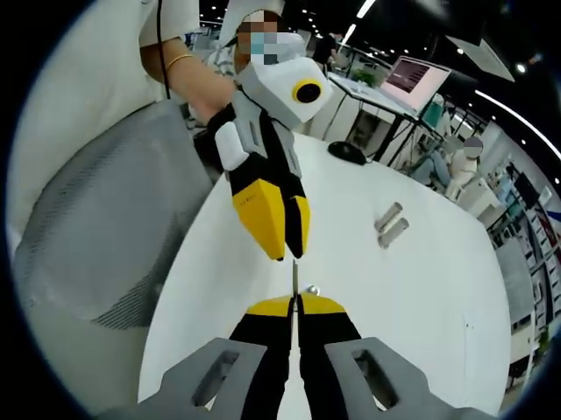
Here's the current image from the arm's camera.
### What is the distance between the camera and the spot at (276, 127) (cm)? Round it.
Estimated at 16 cm.

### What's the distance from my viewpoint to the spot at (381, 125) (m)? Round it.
Estimated at 1.87 m.

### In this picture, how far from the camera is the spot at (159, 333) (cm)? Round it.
About 14 cm from the camera.

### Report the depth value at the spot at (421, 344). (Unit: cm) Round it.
The camera is 19 cm from the spot at (421, 344).

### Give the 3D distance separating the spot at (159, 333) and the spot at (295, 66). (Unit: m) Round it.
Estimated: 0.29 m.

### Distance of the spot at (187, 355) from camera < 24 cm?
yes

